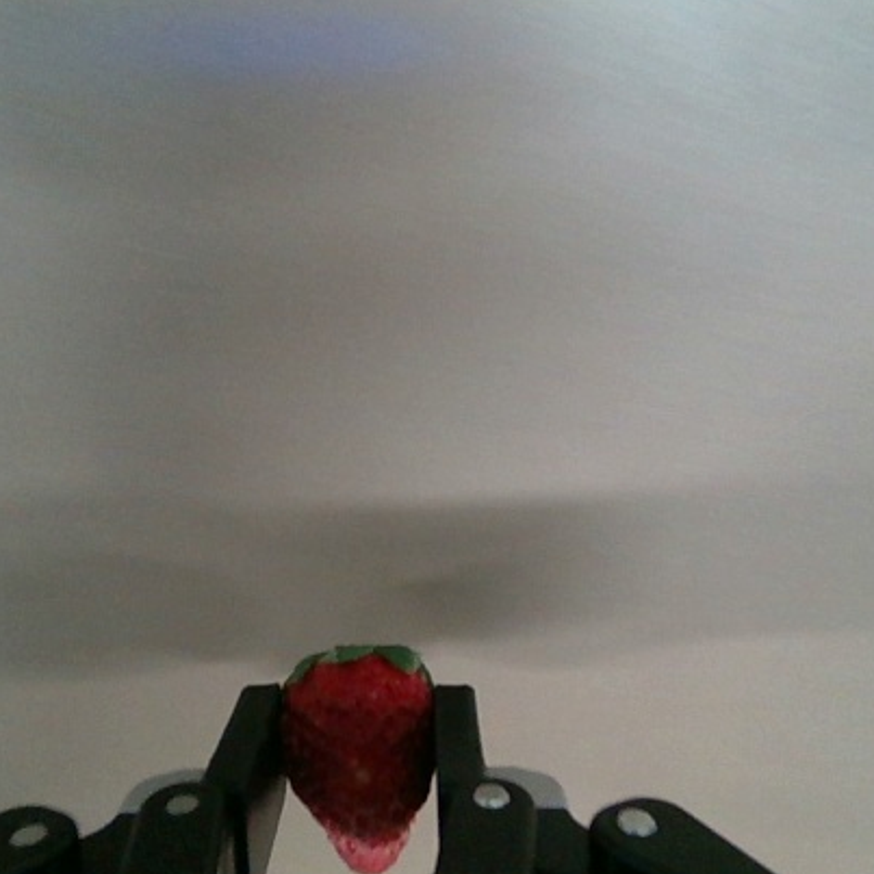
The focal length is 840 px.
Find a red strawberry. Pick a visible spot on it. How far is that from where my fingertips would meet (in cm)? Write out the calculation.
Where the fingertips would meet: at (358, 729), depth ≈ 16.4 cm
Red strawberry: at (356, 701), depth ≈ 14.4 cm
Forward = object depth − fingertip depth = 14.4 − 16.4 = -2.0 cm
Right of the fingertips ≈ 0.1 cm
Down from the fingertips ≈ -1.2 cm
Total distance = √(forward² + right² + down²) = √((-2.0)² + 0.1² + (-1.2)²) = 2.3 cm
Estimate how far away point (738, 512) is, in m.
0.18
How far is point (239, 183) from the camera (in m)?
0.15
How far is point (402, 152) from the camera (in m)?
0.15
